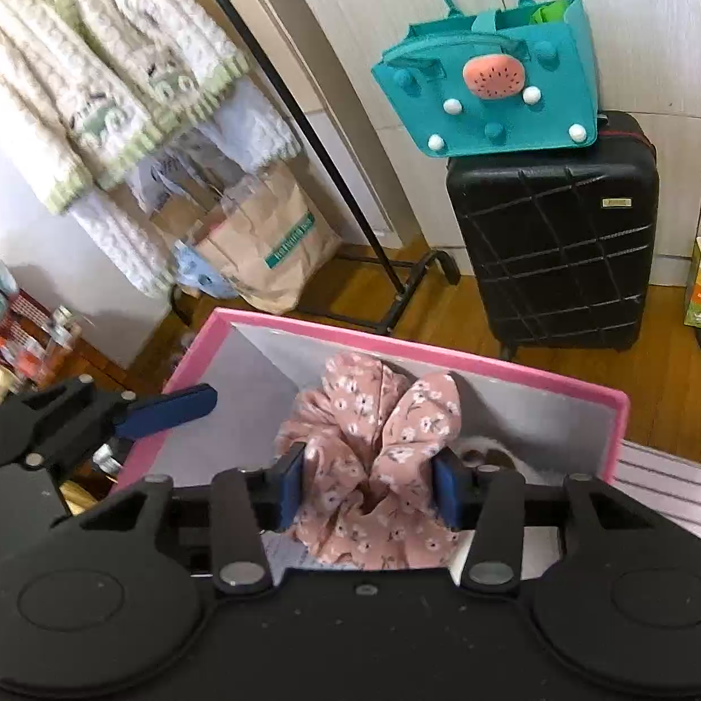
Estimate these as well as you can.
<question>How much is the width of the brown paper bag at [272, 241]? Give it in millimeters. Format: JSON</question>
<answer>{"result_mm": 316}</answer>
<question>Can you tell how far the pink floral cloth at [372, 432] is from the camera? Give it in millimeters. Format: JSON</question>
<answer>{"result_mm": 141}</answer>
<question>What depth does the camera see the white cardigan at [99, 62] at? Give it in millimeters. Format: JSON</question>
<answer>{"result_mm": 580}</answer>
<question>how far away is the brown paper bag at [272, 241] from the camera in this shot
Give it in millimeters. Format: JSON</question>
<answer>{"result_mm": 1059}</answer>
